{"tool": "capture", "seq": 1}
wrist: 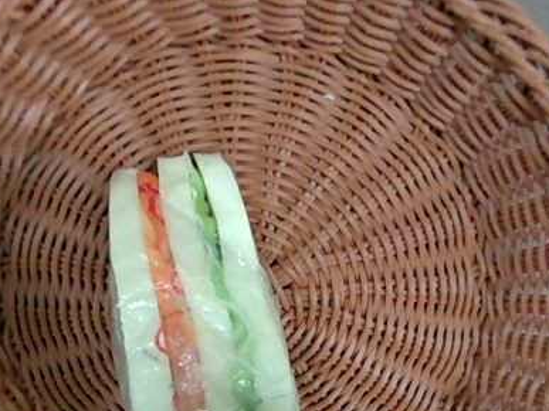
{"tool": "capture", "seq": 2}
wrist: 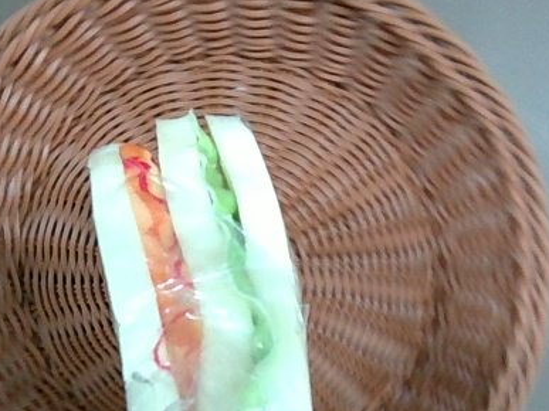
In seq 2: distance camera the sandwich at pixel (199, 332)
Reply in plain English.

Relative to the camera, the sandwich at pixel (199, 332) sits at a depth of 11.8 centimetres.

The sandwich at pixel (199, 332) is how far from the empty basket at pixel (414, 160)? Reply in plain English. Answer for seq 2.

The vector from the empty basket at pixel (414, 160) to the sandwich at pixel (199, 332) has a length of 18.9 centimetres.

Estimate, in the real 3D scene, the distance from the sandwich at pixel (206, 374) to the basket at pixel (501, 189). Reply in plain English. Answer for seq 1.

Straight-line distance, the sandwich at pixel (206, 374) to the basket at pixel (501, 189): 14.7 centimetres.

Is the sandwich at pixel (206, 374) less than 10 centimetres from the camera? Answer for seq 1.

No

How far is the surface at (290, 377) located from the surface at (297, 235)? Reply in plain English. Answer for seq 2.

The real-world distance between the surface at (290, 377) and the surface at (297, 235) is approximately 16.4 centimetres.

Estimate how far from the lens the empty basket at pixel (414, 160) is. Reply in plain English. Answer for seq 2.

From the look of it, the empty basket at pixel (414, 160) is 27.8 centimetres from the camera.

